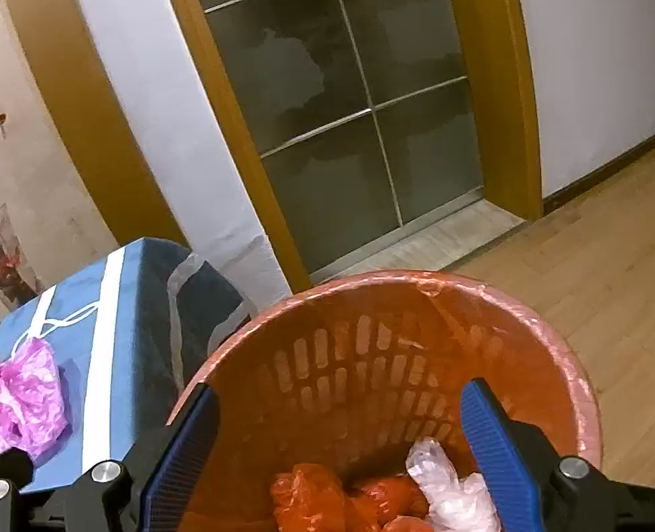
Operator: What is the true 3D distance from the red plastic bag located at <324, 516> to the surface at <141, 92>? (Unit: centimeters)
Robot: ~91.3 centimeters
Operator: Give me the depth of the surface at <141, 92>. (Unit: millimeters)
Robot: The depth is 824 millimeters.
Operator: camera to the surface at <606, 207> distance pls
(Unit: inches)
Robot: It's about 56.8 inches away.
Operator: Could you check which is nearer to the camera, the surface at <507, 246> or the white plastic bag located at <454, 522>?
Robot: That's the white plastic bag located at <454, 522>.
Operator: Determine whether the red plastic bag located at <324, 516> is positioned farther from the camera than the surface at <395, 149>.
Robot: nope
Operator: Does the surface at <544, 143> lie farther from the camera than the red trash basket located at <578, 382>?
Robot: yep
